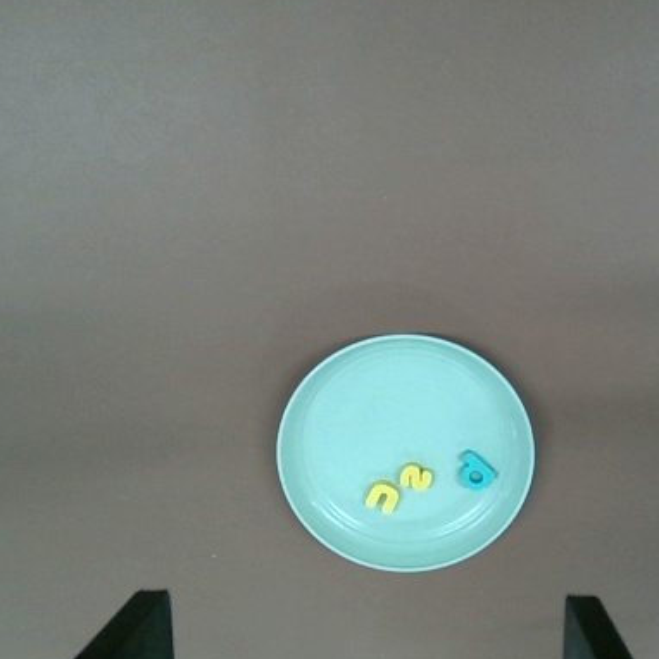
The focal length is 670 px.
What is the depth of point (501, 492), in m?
0.533
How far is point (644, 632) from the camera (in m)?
0.584
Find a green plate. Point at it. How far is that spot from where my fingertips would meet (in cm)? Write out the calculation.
Where the fingertips would meet: pixel (374, 609), depth ~ 16.4 cm
Green plate: pixel (380, 409), depth ~ 52.4 cm
Ahead = object depth - fingertip depth = 52.4 - 16.4 = 36.0 cm
Right of the fingertips ~ -1.9 cm
Down from the fingertips ~ -2.6 cm
Total distance = sqrt(ahead**2 + right**2 + down**2) = sqrt(36.0**2 + (-1.9)**2 + (-2.6)**2) = 36.1 cm
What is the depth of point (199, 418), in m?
0.532
